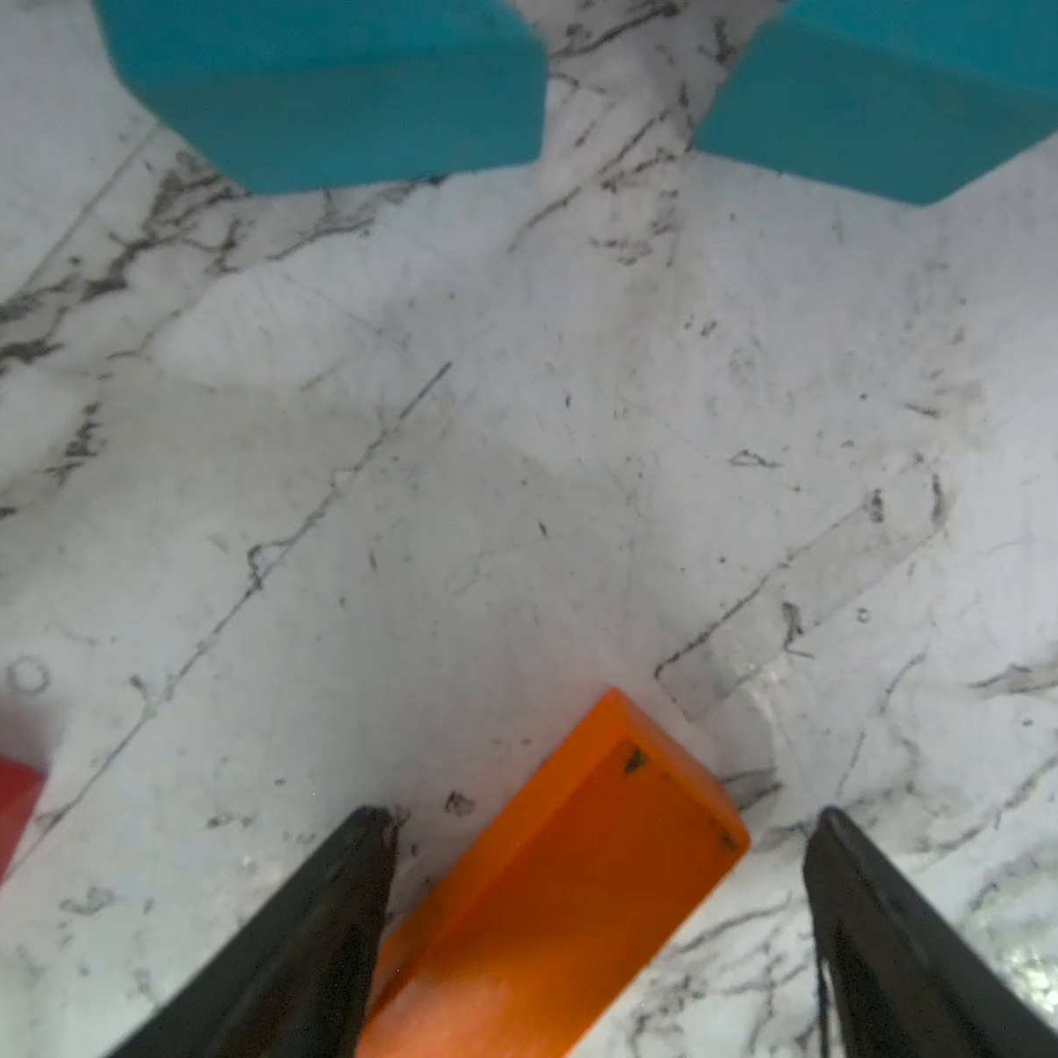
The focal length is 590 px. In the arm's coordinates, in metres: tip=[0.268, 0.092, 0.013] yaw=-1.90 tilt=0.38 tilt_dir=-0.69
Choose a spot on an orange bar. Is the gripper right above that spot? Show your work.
Orange bar: pixel (578, 879)
Spot straight below the gripper: (610, 853)
Offset right in the picture ~ -0.005 m
Offset up in the picture ~ 0.003 m
Picture right, in the arm's axes = (cos(yaw), sin(yaw)) = (cos(-1.90), sin(-1.90)) = (-0.323, -0.946)
Picture up, in the arm's axes = (-sin(yaw), cos(yaw)) = (0.946, -0.323)
Move = offset right * picture right + offset up * picture up = -0.005 * (-0.323, -0.946) + 0.003 * (0.946, -0.323) = (0.004, 0.004) m
Goal = tip + move = (0.268, 0.092) + (0.004, 0.004) = (0.272, 0.096) m
Distance to move = sqrt(0.004**2 + 0.004**2) = 0.006 m
Lined up (within 0.02 m)? 0.006 < 0.02, so yes
